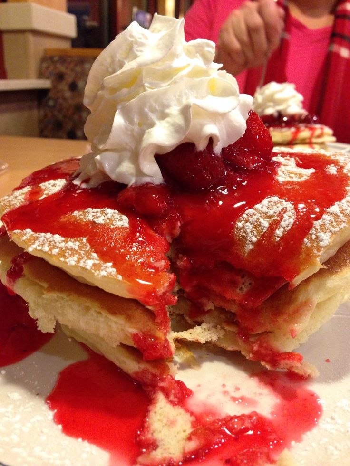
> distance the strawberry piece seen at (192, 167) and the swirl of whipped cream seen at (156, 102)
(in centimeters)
Roughly 2.9 cm
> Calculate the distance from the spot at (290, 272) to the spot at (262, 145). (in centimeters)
Roughly 6.0 cm
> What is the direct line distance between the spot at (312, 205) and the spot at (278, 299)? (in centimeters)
Roughly 3.7 cm
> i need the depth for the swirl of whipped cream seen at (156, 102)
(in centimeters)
Roughly 23.0 cm
